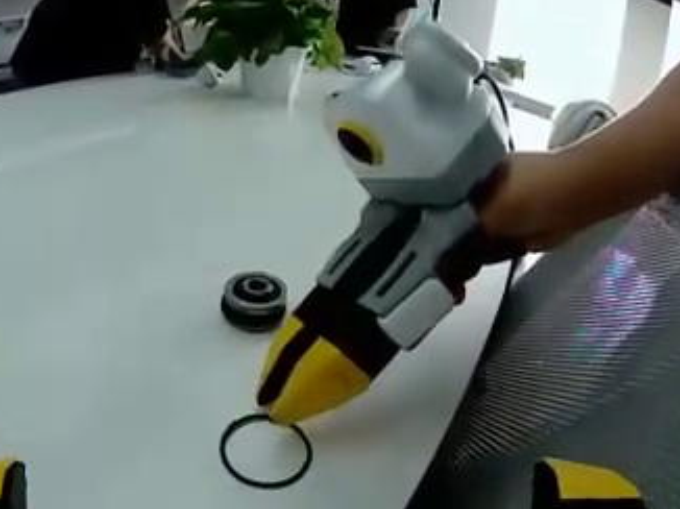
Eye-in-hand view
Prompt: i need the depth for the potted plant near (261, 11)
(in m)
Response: 0.789 meters.

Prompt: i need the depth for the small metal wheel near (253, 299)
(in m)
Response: 0.274 meters.

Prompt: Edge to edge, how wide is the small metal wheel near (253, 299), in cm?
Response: 4.0 centimeters.

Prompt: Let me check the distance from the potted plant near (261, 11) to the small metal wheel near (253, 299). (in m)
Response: 0.752 meters.

